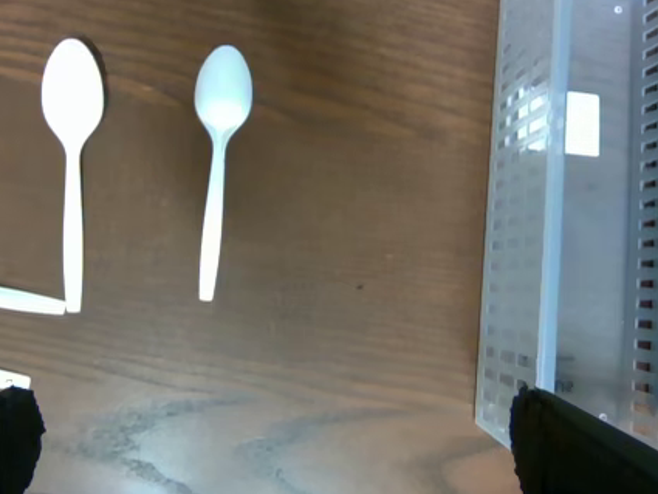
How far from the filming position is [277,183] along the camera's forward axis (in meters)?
0.329

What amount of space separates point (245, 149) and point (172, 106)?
5.5 cm

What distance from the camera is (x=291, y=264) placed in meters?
0.327

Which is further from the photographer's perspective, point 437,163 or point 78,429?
point 437,163

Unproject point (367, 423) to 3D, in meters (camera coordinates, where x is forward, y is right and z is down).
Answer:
(0.330, 0.024, 0.114)

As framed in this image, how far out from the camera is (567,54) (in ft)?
0.917

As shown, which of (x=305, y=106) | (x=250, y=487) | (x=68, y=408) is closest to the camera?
(x=68, y=408)

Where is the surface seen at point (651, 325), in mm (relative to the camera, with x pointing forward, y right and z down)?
(361, 213, 53)

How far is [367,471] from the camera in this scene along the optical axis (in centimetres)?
32.8

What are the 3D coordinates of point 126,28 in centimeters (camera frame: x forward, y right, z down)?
(31.4, -13.4, -14.4)

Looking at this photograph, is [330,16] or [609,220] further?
[609,220]

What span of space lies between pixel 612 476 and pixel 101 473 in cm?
30.2

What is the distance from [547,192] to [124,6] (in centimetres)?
28.2

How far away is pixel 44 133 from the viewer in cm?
29.9

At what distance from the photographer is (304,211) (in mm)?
331

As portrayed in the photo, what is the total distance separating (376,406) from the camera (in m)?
0.332

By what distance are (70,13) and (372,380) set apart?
0.310 meters

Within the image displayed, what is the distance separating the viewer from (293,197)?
1.083 ft

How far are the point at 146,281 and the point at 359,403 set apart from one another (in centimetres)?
15.8

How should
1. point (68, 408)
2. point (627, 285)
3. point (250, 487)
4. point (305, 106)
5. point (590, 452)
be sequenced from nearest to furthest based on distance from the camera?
point (590, 452), point (68, 408), point (250, 487), point (305, 106), point (627, 285)

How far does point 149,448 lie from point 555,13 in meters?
0.343

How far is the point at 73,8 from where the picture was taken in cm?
30.8

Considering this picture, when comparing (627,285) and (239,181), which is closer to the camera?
(239,181)
